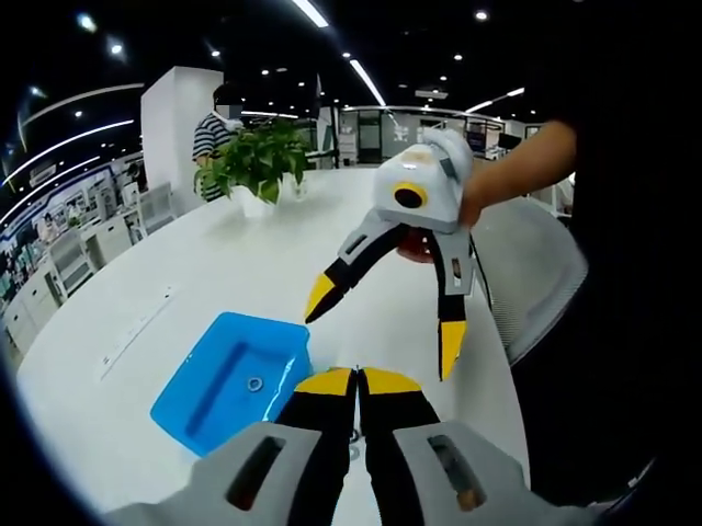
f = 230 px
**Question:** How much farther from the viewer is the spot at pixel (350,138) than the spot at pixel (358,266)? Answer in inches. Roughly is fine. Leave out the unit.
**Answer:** 210

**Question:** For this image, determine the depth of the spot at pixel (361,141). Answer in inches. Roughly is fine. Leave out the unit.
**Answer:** 219

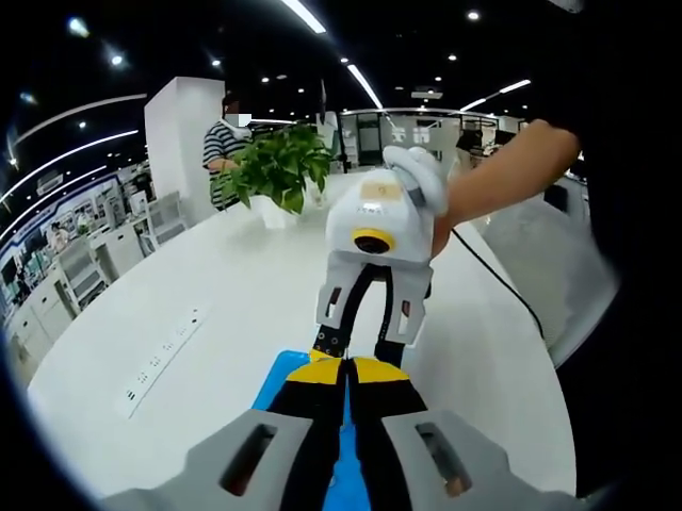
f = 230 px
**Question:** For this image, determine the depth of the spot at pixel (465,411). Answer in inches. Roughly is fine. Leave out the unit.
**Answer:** 7

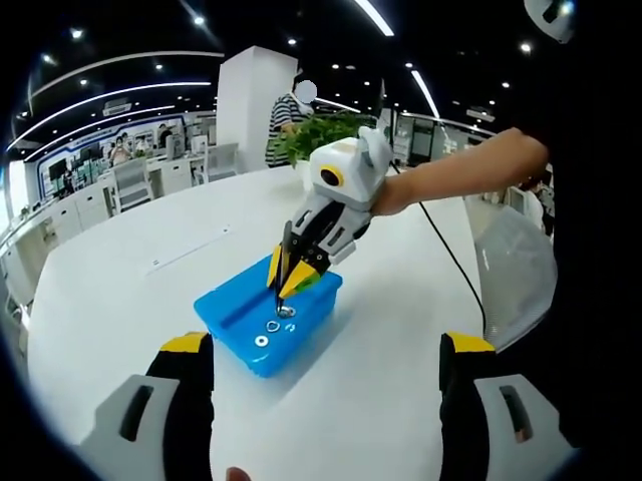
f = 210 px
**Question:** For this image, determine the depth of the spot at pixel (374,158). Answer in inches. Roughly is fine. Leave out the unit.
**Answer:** 7

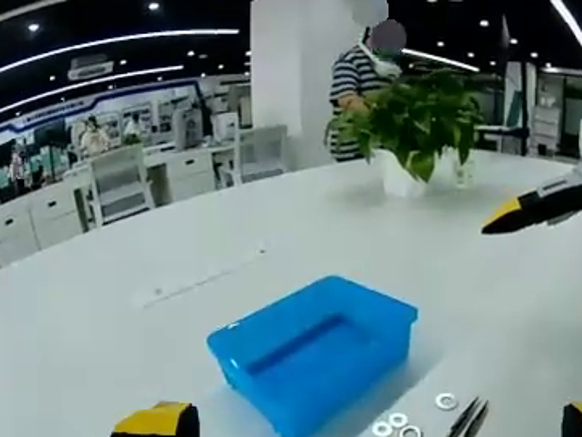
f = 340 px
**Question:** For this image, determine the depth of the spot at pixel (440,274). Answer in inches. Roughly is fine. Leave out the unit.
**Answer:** 18

